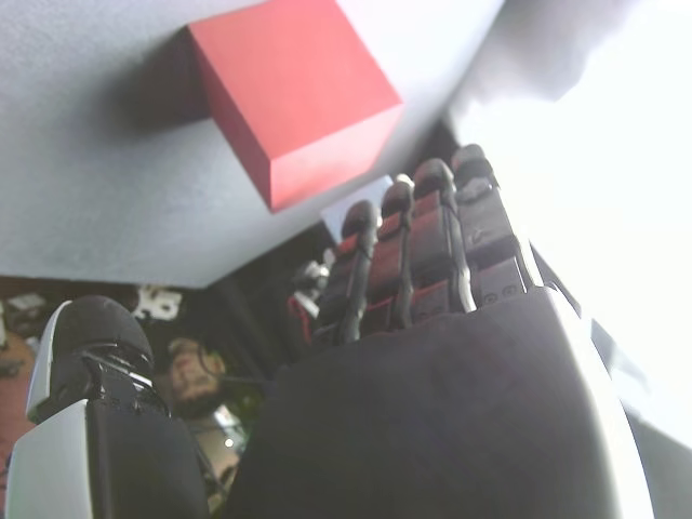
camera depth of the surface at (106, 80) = 0.22 m
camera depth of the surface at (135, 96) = 0.24 m
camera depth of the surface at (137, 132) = 0.27 m
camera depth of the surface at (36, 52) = 0.18 m
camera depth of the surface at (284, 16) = 0.24 m
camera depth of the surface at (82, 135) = 0.24 m
